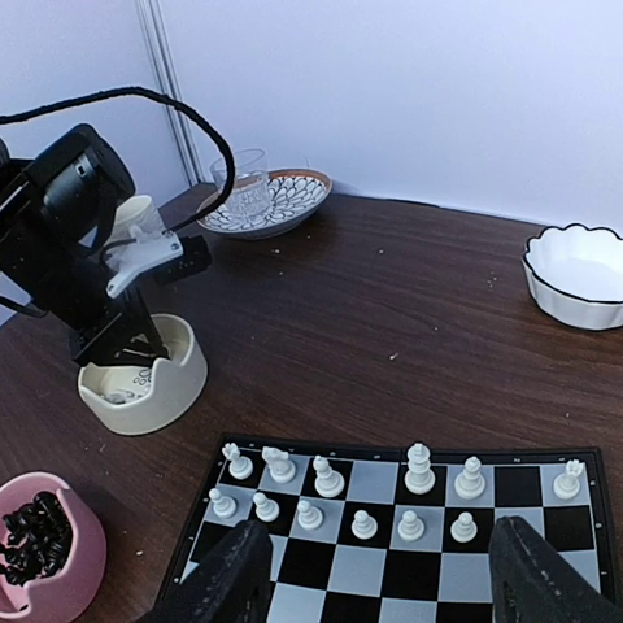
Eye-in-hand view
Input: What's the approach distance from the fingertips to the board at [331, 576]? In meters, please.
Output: 0.082 meters
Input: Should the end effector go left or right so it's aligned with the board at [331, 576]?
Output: Left
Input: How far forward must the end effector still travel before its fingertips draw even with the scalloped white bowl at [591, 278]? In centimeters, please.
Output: 34.9 centimeters
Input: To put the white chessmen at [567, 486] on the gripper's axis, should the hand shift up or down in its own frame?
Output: Down
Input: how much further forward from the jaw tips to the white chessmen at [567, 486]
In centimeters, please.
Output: 11.7 centimeters
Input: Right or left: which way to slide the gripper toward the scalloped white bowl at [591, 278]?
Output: Right
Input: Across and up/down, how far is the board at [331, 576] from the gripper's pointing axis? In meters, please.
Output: Left: 0.027 meters, down: 0.150 meters
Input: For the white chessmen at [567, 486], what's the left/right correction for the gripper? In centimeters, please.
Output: Right: 12.0 centimeters
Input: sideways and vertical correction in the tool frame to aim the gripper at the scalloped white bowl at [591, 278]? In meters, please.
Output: Right: 0.230 meters, down: 0.058 meters
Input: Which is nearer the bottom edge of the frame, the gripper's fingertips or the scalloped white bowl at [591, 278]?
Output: The gripper's fingertips
